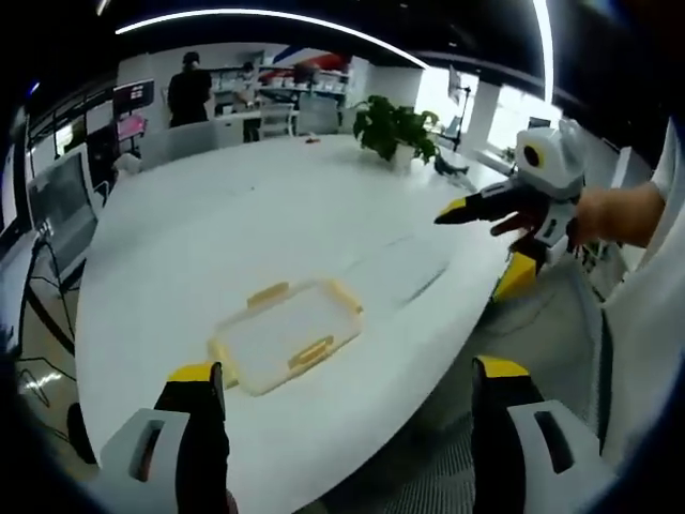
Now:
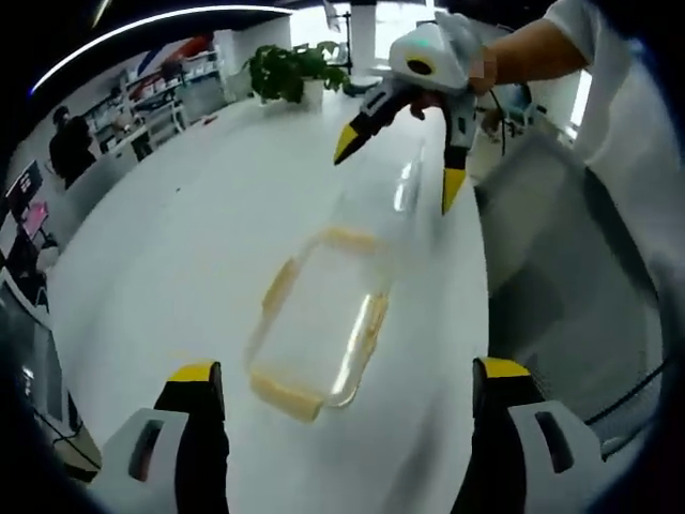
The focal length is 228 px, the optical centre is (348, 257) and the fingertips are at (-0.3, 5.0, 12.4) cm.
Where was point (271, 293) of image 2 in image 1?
[258, 297]
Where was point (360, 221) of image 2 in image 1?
[362, 285]
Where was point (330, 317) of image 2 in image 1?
[286, 336]
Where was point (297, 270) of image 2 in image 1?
[289, 294]
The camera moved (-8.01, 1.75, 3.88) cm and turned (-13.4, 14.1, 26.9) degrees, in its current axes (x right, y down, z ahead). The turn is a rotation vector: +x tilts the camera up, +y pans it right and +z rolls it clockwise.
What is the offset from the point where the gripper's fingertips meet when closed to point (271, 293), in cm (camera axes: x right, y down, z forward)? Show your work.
Match in image 1: (258, 297)
Lens distortion: small
Without the rotation = (258, 297) rotated by (13.4, -14.1, -26.9) degrees = (211, 300)
Disparity in x = 211 - 271 = -60 px
Pixels from centre = 211 - 348 = -137 px
Depth = (focal length * move right - pixels from centre * move ahead) / disparity = (228 * (-8.01) - (-137) * 3.88) / (-60) = (-1826.28 - (-531.56)) / (-60) = -1294.72 / (-60) = 21.6 cm
Right of the camera ~ -7.7 cm
Down from the camera ~ 3.6 cm
Offset = (right, down, depth) - fingertips = (-7.7, 3.6, 21.6) - (-0.3, 5.0, 12.4) = (-7.4, -1.4, 9.2) cm
Would closing now pinch that exact spot? no
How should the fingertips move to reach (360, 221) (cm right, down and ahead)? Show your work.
Match in image 1: (362, 285)
Lens distortion: small
Without the rotation = (362, 285) rotated by (13.4, -14.1, -26.9) degrees = (306, 237)
Disparity in x = 306 - 360 = -54 px
Pixels from centre = 306 - 348 = -42 px
Depth = (focal length * move right - pixels from centre * move ahead) / disparity = (228 * (-8.01) - (-42) * 3.88) / (-54) = (-1826.28 - (-162.96)) / (-54) = -1663.32 / (-54) = 30.8 cm
Right of the camera = (x - centre x) * depth / focal length = (360 - 348) * 30.8 / 228 = 1.6 cm
Down from the camera = (y - centre y) * depth / focal length = (221 - 257) * 30.8 / 228 = -4.9 cm
Offset = (right, down, depth) - fingertips = (1.6, -4.9, 30.8) - (-0.3, 5.0, 12.4) = (1.9, -9.9, 18.4) cm
Would closing now pinch that exact spot? no
